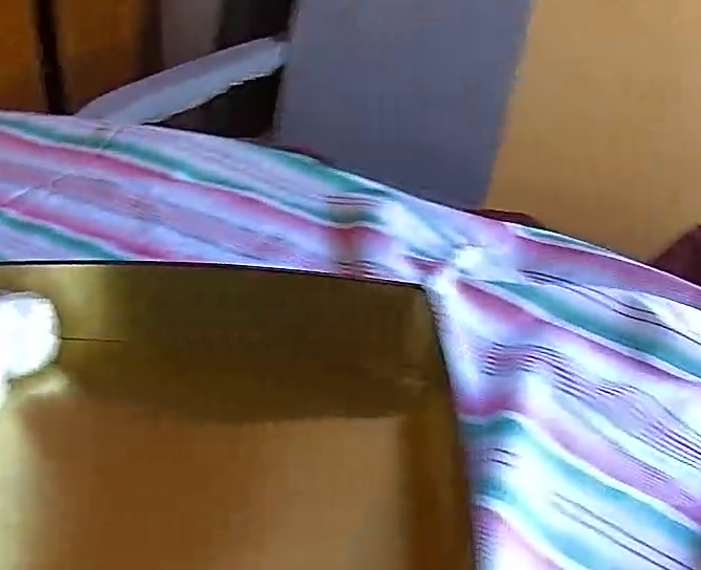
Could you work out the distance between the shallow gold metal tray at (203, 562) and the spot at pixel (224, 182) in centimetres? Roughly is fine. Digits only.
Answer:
34
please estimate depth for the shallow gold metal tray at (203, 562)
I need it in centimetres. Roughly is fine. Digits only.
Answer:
24
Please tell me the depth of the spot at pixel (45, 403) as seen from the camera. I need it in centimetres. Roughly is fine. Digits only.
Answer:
30
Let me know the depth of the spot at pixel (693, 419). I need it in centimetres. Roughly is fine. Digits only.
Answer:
35
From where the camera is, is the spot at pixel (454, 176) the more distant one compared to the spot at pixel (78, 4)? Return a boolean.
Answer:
False
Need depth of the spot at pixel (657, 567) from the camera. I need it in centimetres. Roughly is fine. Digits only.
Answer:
27
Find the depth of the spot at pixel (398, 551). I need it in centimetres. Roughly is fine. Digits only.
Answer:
25
